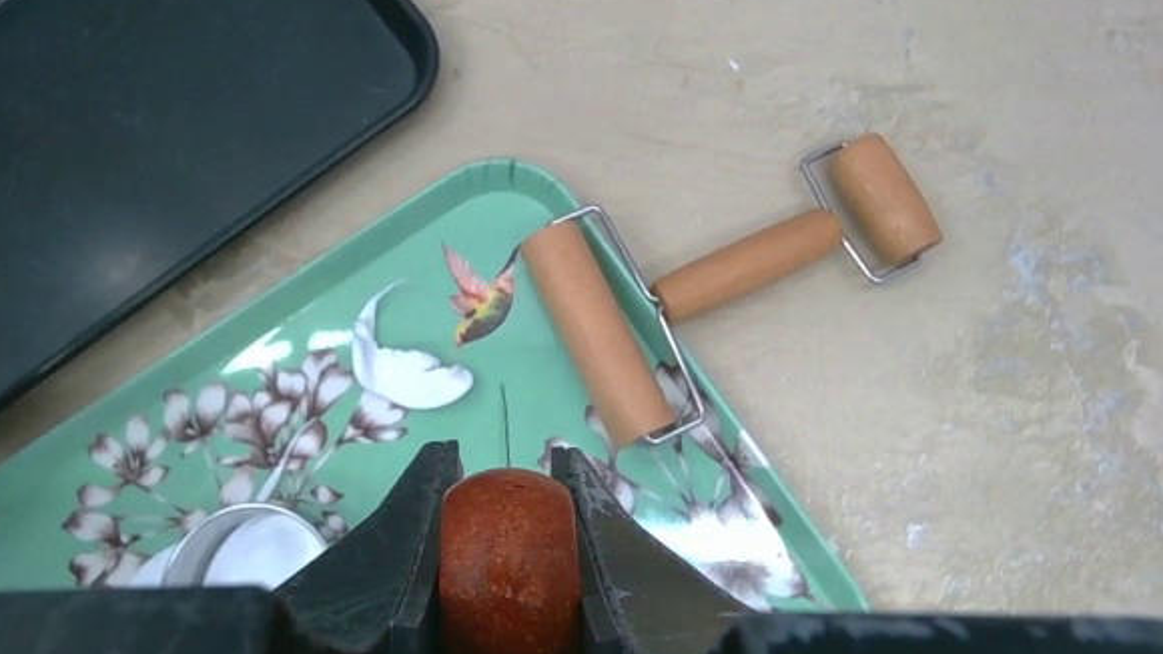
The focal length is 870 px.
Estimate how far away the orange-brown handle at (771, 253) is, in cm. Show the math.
Real size ≈ 9.1 cm
Edges: (665, 303), (838, 223)
Size in the image = √((838 - 665)² + (303 - 223)²) = 191 px
Distance from the camera = focal length × real size / size in the image = 870 × 9.1 / 191 = 41.5 cm
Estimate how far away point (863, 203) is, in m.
0.410
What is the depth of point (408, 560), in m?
0.091
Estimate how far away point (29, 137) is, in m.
0.485
